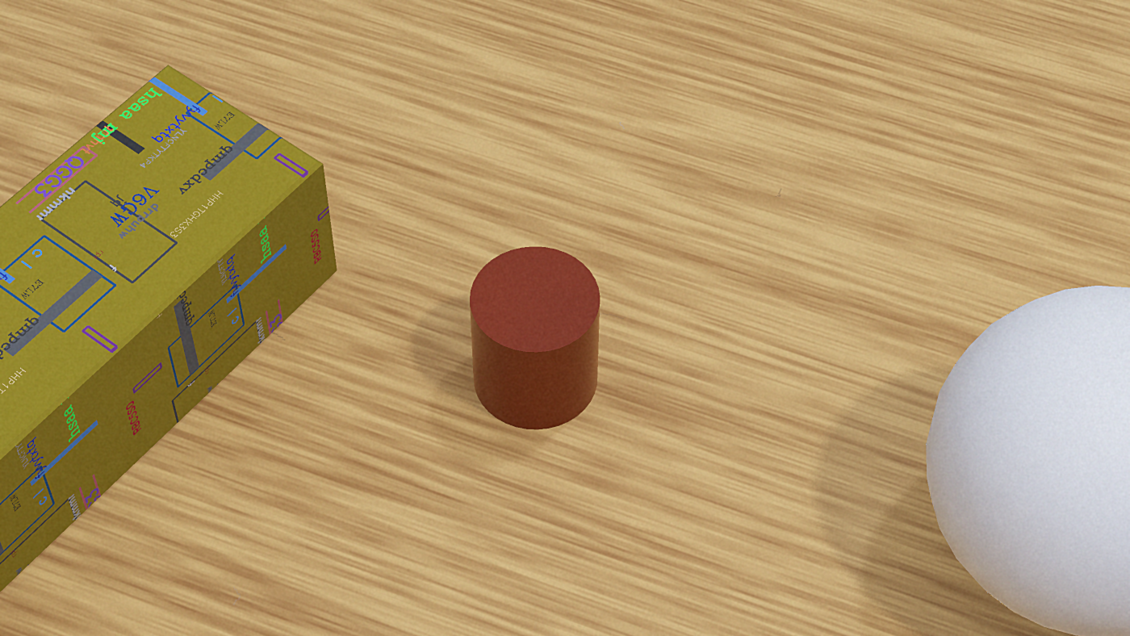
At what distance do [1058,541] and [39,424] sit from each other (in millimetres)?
190

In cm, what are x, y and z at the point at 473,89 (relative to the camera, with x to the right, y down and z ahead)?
(-2.1, -5.4, 52.1)

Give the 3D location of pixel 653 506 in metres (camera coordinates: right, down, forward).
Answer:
(0.018, 0.039, 0.456)

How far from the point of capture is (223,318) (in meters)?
0.46

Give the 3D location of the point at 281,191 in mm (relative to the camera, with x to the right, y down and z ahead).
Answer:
(-58, -26, 453)

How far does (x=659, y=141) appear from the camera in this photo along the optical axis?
0.51 meters

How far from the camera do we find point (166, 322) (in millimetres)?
441

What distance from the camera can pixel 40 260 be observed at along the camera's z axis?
443 mm

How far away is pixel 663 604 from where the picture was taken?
1.452 feet

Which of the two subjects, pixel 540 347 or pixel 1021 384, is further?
pixel 540 347

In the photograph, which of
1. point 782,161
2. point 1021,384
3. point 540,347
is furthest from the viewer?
point 782,161

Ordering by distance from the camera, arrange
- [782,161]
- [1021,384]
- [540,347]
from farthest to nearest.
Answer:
[782,161] → [540,347] → [1021,384]

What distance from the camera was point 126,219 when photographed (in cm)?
44.9

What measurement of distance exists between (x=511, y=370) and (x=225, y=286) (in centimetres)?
6.1

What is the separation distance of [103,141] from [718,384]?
0.454ft

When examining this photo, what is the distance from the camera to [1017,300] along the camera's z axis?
0.49m

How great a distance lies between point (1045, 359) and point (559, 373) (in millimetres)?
101

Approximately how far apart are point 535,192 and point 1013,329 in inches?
5.16

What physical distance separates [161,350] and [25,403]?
1.27 inches

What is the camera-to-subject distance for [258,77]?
1.714 feet

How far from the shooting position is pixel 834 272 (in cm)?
49.1

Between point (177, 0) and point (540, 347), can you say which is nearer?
point (540, 347)
